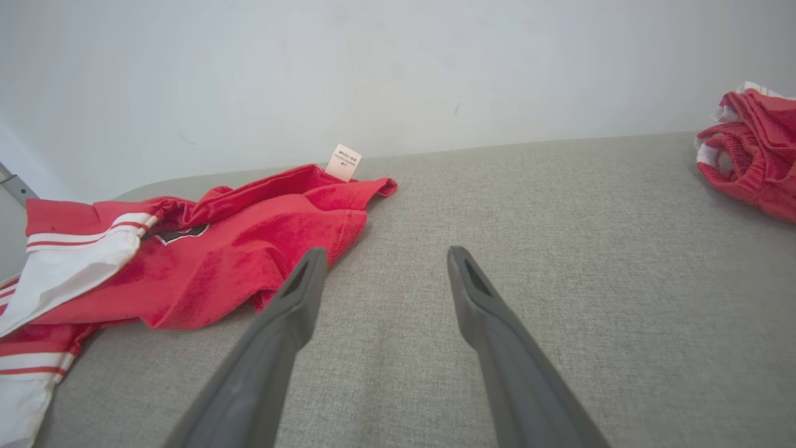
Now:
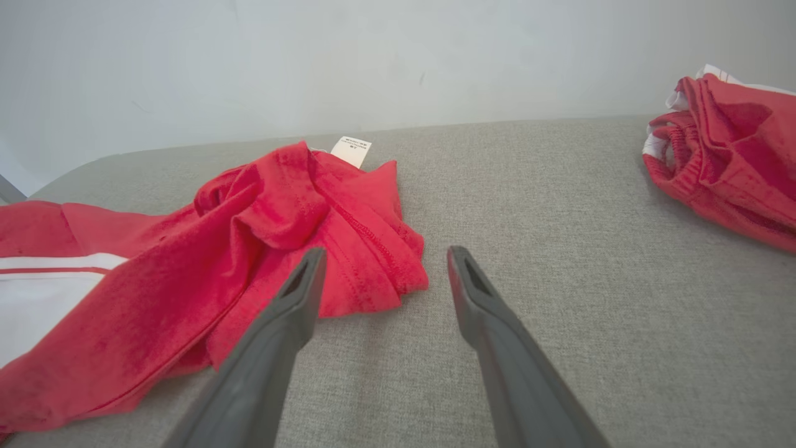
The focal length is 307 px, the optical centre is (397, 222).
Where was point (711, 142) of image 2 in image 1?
[772, 144]
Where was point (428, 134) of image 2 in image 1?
[479, 153]
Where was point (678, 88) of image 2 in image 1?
[723, 103]
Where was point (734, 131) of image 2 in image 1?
[791, 134]
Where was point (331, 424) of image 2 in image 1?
[442, 411]
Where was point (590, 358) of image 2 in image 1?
[692, 342]
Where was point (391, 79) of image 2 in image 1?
[429, 109]
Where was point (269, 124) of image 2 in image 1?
[310, 153]
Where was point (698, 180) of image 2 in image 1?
[764, 178]
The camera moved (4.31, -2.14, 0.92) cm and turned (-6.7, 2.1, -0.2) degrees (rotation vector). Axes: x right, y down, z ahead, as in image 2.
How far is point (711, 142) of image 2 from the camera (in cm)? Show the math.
In image 1: (772, 144)
Lens distortion: too large to triangulate
Depth ≈ 15.9 cm
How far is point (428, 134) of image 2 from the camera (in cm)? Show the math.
In image 1: (479, 153)
Lens distortion: small
With the camera's turn undone = (479, 153) rotated by (6.7, -2.1, 0.2) degrees = (470, 115)
Disparity in x = 470 - 428 = 42 px
Pixels from centre = 470 - 397 = 73 px
Depth = (focal length * move right - pixels from centre * move ahead) / disparity = (307 * 4.31 - 73 * 0.92) / 42 = (1323.17 - 67.16) / 42 = 1256.01 / 42 = 29.9 cm
